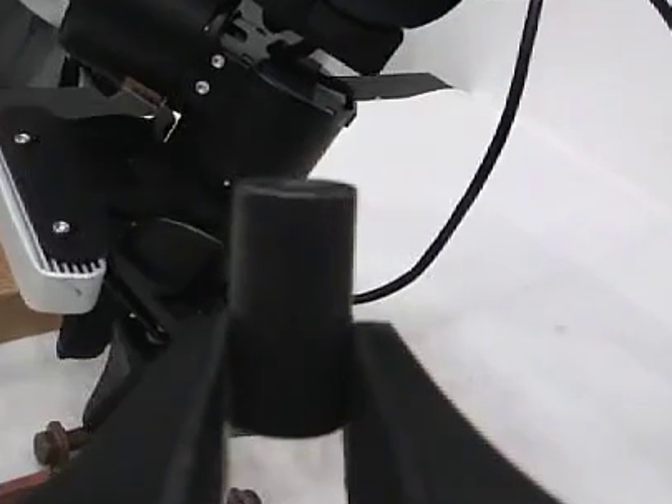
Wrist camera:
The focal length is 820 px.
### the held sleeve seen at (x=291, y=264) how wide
0.7 inches

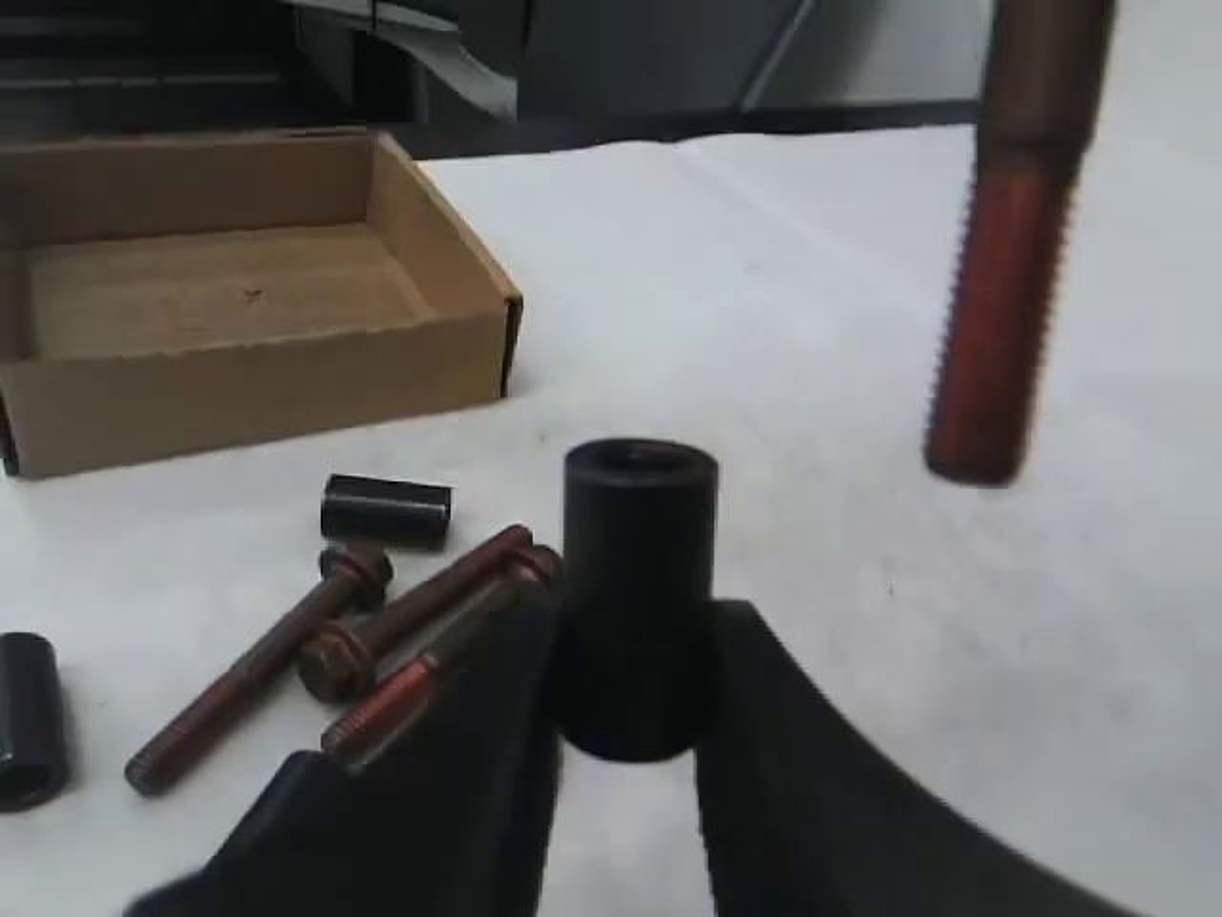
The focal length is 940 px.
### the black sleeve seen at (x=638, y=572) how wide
0.6 inches

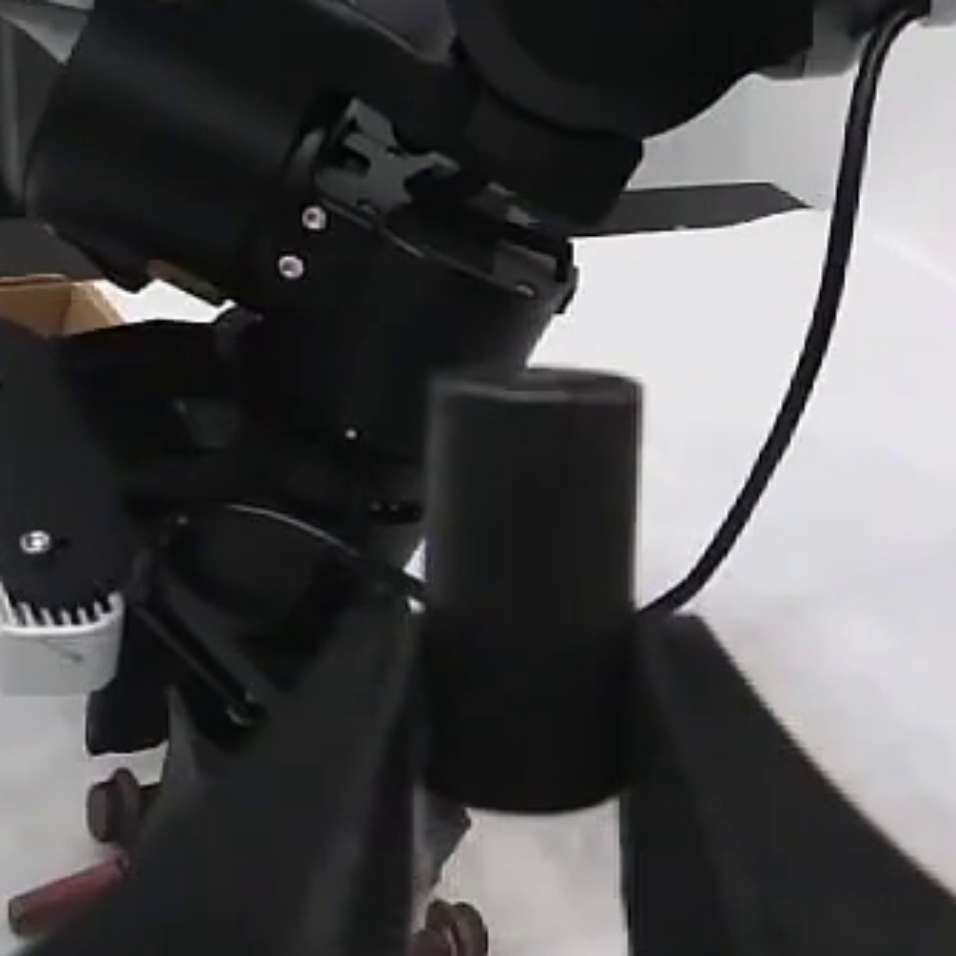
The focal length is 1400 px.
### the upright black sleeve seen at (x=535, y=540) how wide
0.7 inches

